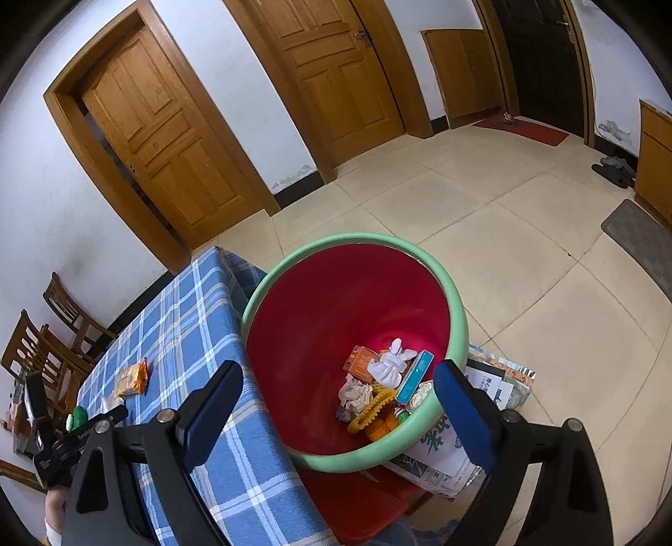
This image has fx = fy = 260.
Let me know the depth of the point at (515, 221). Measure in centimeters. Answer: approx. 86.9 centimeters
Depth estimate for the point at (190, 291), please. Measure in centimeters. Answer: approx. 34.9 centimeters
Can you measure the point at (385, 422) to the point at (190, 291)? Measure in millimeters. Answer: approx. 364 millimeters
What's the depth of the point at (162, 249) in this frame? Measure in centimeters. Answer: approx. 158.7 centimeters
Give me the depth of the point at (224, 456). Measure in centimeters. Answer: approx. 15.8 centimeters
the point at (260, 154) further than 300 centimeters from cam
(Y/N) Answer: N
